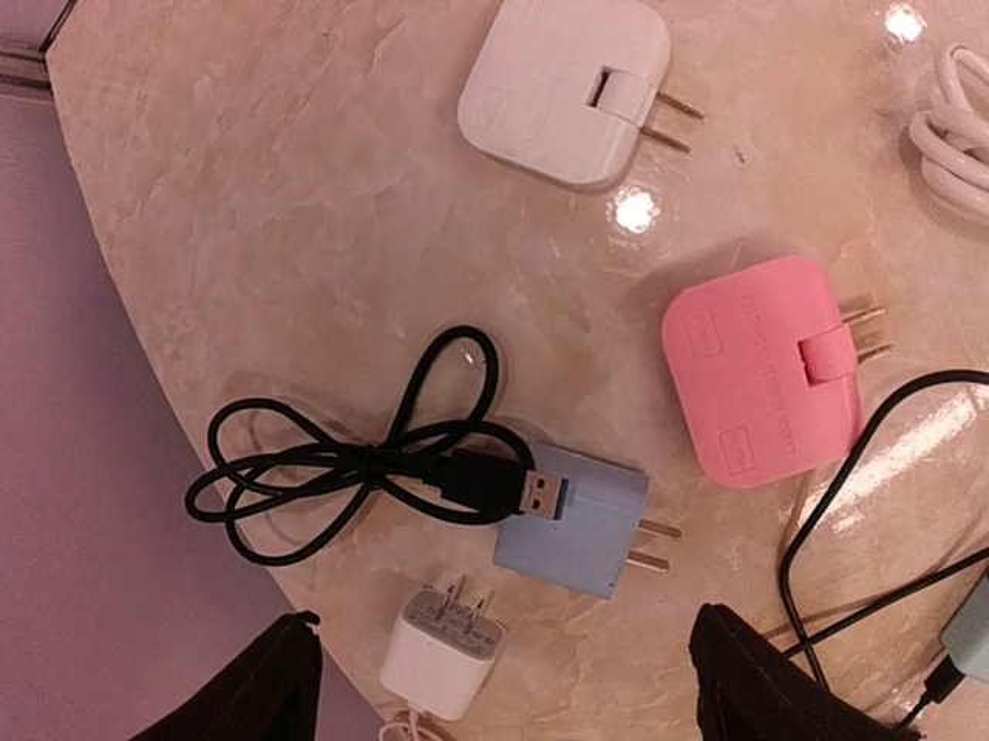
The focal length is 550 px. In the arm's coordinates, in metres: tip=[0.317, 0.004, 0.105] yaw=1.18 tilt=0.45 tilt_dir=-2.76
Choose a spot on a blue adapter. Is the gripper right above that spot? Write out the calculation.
Blue adapter: at (595, 541)
Spot straight below the gripper: (575, 506)
Offset right in the image ~ 0.007 m
Offset up in the image ~ -0.011 m
Image right, in the arm's axes = (cos(yaw), sin(yaw)) = (cos(1.18), sin(1.18)) = (0.381, 0.925)
Image up, in the arm's axes = (-sin(yaw), cos(yaw)) = (-0.925, 0.381)
Move = offset right * image right + offset up * image up = 0.007 * (0.381, 0.925) + (-0.011) * (-0.925, 0.381) = (0.013, 0.002) m
Target = tip + move = (0.317, 0.004) + (0.013, 0.002) = (0.330, 0.006) m
Length of the move = sqrt(0.013**2 + 0.002**2) = 0.013 m
Lined up (within 0.02 m)? 0.013 < 0.02, so yes
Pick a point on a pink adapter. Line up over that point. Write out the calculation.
Pink adapter: at (761, 371)
Spot straight below the gripper: (575, 506)
Offset right in the image ~ 0.055 m
Offset up in the image ~ 0.041 m
Image right, in the arm's axes = (cos(yaw), sin(yaw)) = (cos(1.18), sin(1.18)) = (0.381, 0.925)
Image up, in the arm's axes = (-sin(yaw), cos(yaw)) = (-0.925, 0.381)
Move = offset right * image right + offset up * image up = 0.055 * (0.381, 0.925) + 0.041 * (-0.925, 0.381) = (-0.017, 0.066) m
Target = tip + move = (0.317, 0.004) + (-0.017, 0.066) = (0.300, 0.070) m
Length of the move = sqrt((-0.017)**2 + 0.066**2) = 0.068 m
Lined up already (within 0.02 m)? 0.068 >= 0.02, so no
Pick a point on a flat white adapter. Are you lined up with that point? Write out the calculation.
Flat white adapter: at (564, 85)
Spot straight below the gripper: (575, 506)
Offset right in the image ~ -0.002 m
Offset up in the image ~ 0.128 m
Image right, in the arm's axes = (cos(yaw), sin(yaw)) = (cos(1.18), sin(1.18)) = (0.381, 0.925)
Image up, in the arm's axes = (-sin(yaw), cos(yaw)) = (-0.925, 0.381)
Move = offset right * image right + offset up * image up = -0.002 * (0.381, 0.925) + 0.128 * (-0.925, 0.381) = (-0.119, 0.047) m
Target = tip + move = (0.317, 0.004) + (-0.119, 0.047) = (0.198, 0.051) m
Length of the move = sqrt((-0.119)**2 + 0.047**2) = 0.128 m
Lined up (within 0.02 m)? 0.128 >= 0.02, so no
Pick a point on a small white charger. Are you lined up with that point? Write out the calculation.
Small white charger: at (445, 649)
Spot straight below the gripper: (575, 506)
Offset right in the image ~ -0.048 m
Offset up in the image ~ -0.066 m
Image right, in the arm's axes = (cos(yaw), sin(yaw)) = (cos(1.18), sin(1.18)) = (0.381, 0.925)
Image up, in the arm's axes = (-sin(yaw), cos(yaw)) = (-0.925, 0.381)
Move = offset right * image right + offset up * image up = -0.048 * (0.381, 0.925) + (-0.066) * (-0.925, 0.381) = (0.043, -0.070) m
Target = tip + move = (0.317, 0.004) + (0.043, -0.070) = (0.360, -0.066) m
Length of the move = sqrt(0.043**2 + (-0.070)**2) = 0.082 m
Lined up (within 0.02 m)? 0.082 >= 0.02, so no
